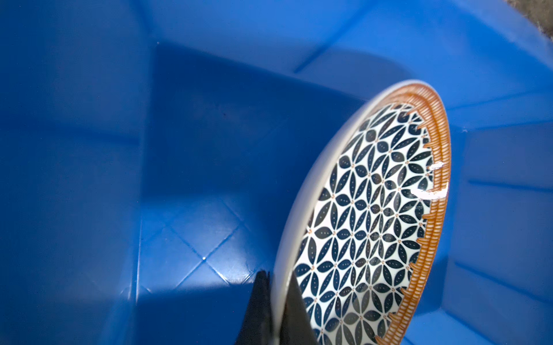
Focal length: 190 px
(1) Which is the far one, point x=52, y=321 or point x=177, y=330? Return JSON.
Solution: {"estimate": "point x=177, y=330"}
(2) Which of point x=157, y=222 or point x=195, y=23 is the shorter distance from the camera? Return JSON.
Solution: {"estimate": "point x=195, y=23"}
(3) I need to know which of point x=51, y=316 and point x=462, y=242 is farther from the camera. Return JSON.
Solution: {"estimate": "point x=462, y=242"}
